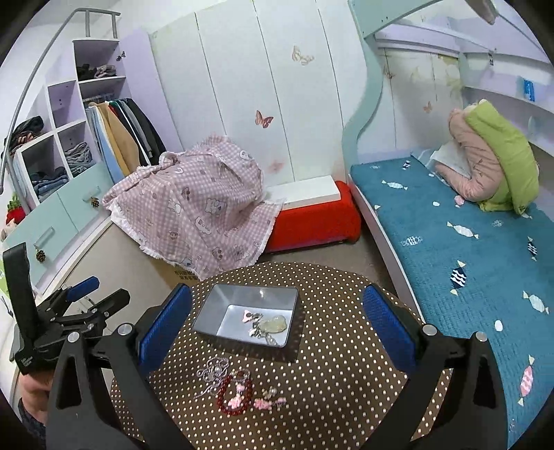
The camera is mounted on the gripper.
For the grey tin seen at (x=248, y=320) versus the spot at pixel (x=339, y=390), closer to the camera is the spot at pixel (x=339, y=390).
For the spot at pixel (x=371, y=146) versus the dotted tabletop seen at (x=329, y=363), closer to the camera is the dotted tabletop seen at (x=329, y=363).
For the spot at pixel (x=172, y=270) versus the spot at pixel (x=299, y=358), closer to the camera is the spot at pixel (x=299, y=358).
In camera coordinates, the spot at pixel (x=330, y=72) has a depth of 42.3 inches.
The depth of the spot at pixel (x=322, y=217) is 50.6 inches.
